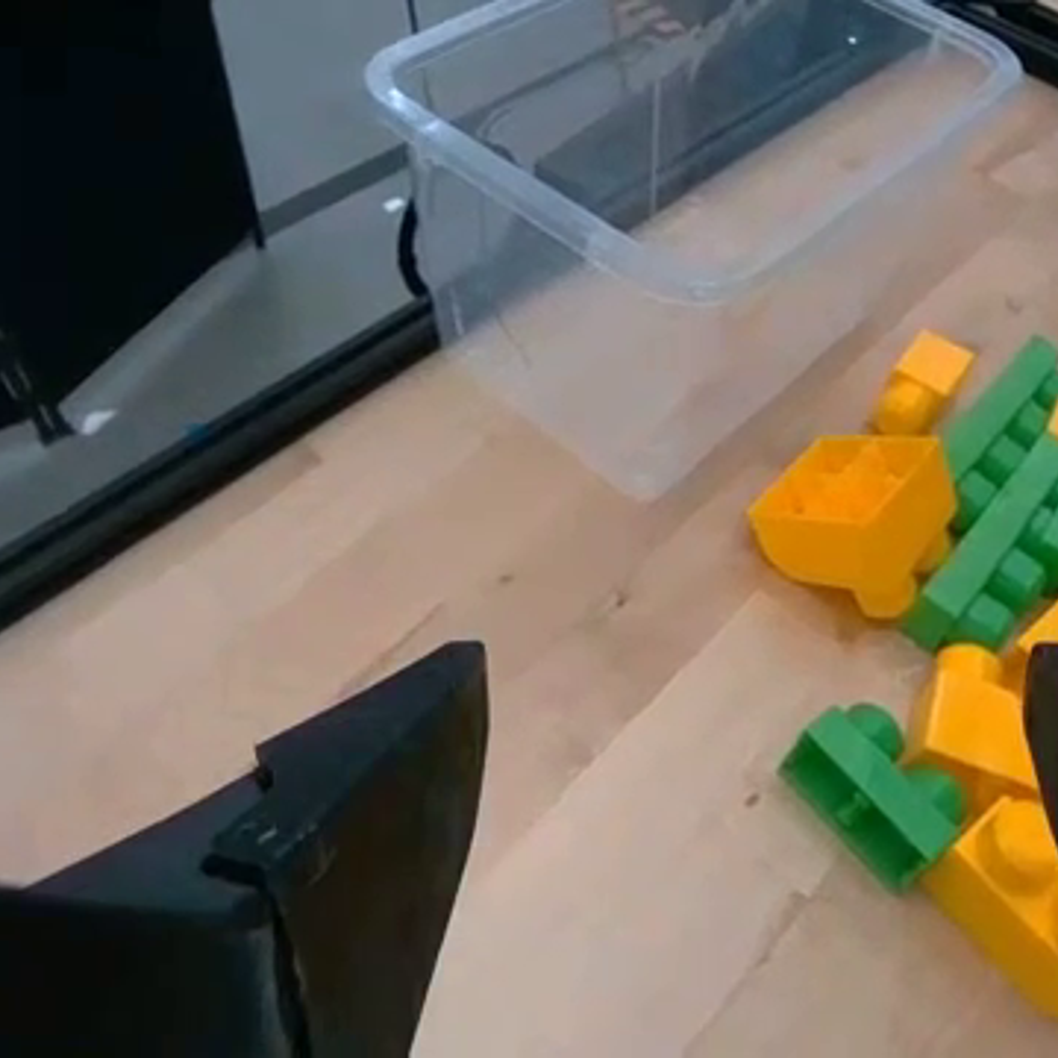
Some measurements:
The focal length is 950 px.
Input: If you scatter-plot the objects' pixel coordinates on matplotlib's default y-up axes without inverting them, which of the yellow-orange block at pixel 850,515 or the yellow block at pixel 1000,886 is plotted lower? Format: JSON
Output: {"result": "the yellow-orange block"}
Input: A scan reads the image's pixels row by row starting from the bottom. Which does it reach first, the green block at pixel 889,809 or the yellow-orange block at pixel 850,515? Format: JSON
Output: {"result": "the green block"}
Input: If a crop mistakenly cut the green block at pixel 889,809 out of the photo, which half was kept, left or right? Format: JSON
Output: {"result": "left"}
